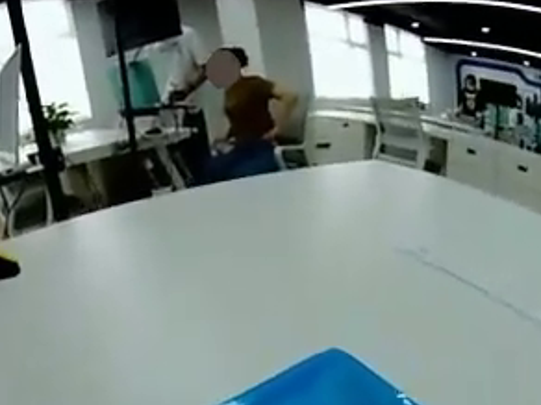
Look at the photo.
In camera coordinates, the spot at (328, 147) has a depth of 3.300 metres.
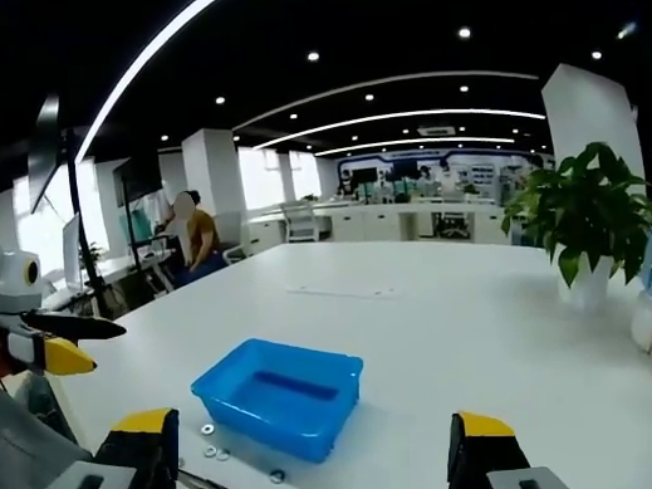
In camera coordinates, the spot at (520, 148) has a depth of 4.218 metres.
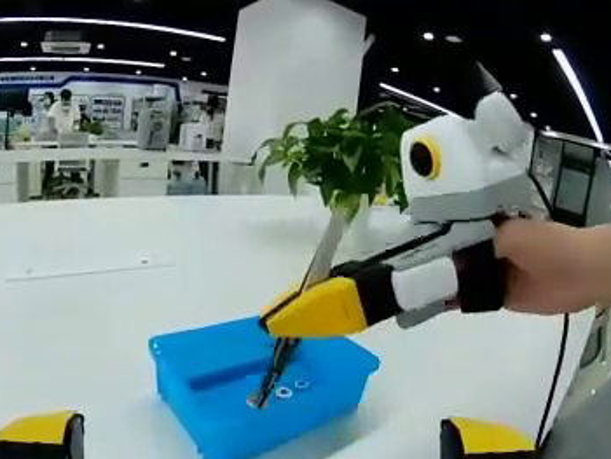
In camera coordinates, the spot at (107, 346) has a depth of 0.328 metres.
